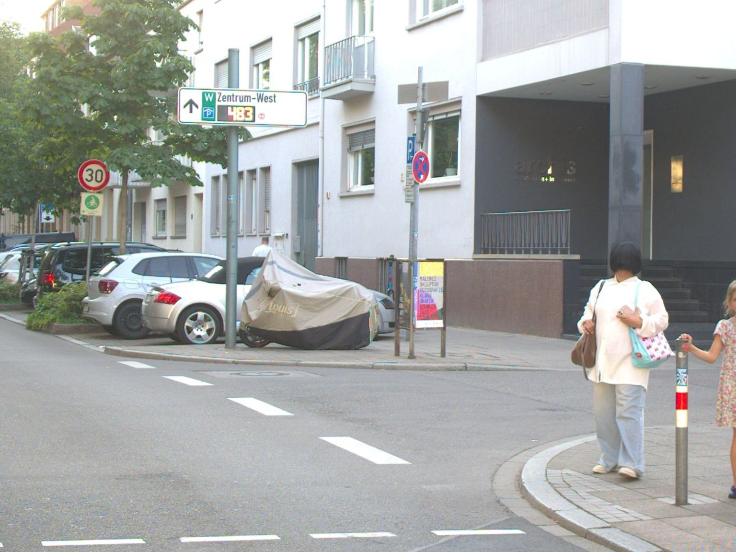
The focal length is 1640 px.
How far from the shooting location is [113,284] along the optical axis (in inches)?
1068

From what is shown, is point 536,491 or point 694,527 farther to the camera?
point 536,491

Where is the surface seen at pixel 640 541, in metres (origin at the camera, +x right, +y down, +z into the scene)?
(1.46, 1.41, 8.78)

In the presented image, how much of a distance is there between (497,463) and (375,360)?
9577mm

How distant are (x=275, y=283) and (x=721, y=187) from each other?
7.60 meters

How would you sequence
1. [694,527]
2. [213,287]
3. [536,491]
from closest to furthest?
[694,527], [536,491], [213,287]

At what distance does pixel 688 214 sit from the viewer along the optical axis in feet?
87.5

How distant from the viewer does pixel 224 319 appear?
983 inches

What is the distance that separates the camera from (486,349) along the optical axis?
76.2ft

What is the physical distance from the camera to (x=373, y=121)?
34.4 m

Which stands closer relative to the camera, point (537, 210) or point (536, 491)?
point (536, 491)

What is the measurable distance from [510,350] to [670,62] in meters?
4.67

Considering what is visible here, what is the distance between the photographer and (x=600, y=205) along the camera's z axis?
94.5ft

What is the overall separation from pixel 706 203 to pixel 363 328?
21.7ft

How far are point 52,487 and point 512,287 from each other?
17527mm

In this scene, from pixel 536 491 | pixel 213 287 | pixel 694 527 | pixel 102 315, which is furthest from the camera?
pixel 102 315

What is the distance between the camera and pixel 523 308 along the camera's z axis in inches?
1049

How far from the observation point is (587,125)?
2872 centimetres

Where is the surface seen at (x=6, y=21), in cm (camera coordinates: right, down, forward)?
(-1353, -947, 6144)

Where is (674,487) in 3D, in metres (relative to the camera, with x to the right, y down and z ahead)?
(1.92, 1.31, 10.26)

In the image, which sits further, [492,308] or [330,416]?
[492,308]

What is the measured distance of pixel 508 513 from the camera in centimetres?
960

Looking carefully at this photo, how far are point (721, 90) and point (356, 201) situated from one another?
11342 mm
